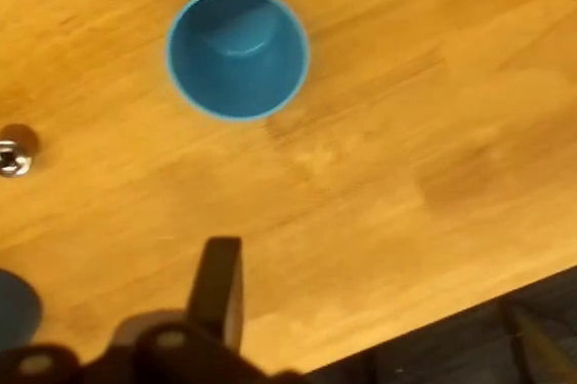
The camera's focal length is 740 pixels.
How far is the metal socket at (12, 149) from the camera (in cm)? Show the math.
True size ≈ 3.7 cm
Endpoints: (2, 175), (23, 125)
Apparent size = sqrt((23 - 2)^2 + (175 - 125)^2) = 54 px
Distance = focal length * true size / apparent size = 740 * 3.7 / 54 = 50.7 cm
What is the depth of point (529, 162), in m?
0.542
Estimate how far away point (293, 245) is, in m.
0.557
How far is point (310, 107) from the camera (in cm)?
50.8
